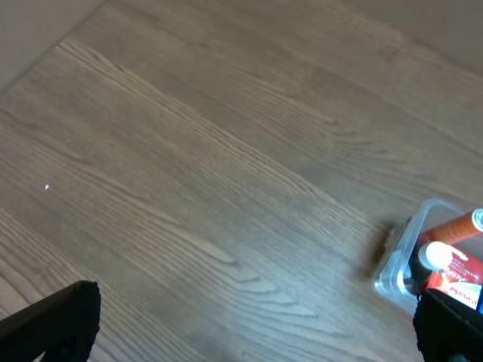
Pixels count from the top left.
what's the forward distance to the white cap located at (x=434, y=253) from the fingertips along the approach axis
Use a full sentence.
=> Along the gripper's pointing direction, the white cap located at (x=434, y=253) lies ahead of the fingertips by 23.0 cm.
Do I correct left or right to get aligned with the white cap located at (x=434, y=253)? Use a full sentence.
=> Horizontally, the white cap located at (x=434, y=253) is offset from the gripper to the right.
